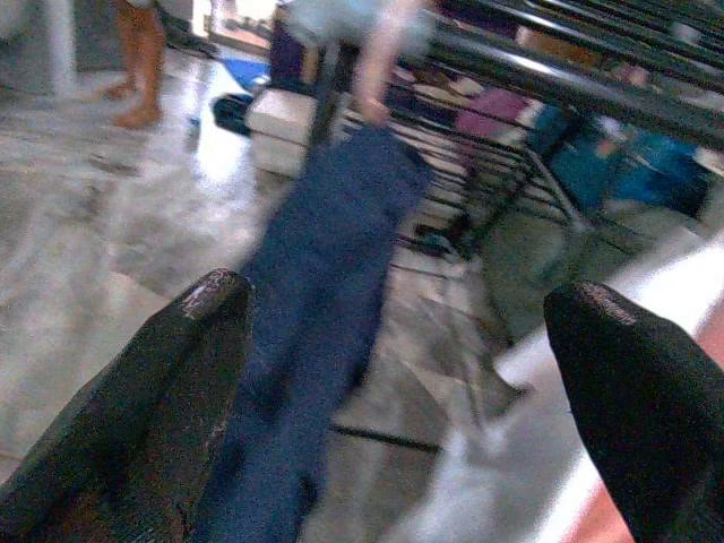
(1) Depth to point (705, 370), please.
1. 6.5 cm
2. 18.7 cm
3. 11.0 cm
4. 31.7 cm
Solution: 1. 6.5 cm
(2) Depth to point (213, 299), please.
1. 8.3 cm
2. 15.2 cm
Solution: 1. 8.3 cm
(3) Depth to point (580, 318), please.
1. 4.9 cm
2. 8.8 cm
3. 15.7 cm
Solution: 2. 8.8 cm
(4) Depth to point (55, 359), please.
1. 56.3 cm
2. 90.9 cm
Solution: 2. 90.9 cm
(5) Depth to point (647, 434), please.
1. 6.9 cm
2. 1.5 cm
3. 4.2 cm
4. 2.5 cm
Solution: 1. 6.9 cm
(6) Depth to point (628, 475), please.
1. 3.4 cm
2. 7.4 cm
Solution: 2. 7.4 cm
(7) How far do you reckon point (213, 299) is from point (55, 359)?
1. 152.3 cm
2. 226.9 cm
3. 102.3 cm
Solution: 3. 102.3 cm
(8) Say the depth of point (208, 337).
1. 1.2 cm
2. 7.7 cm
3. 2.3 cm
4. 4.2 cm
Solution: 2. 7.7 cm
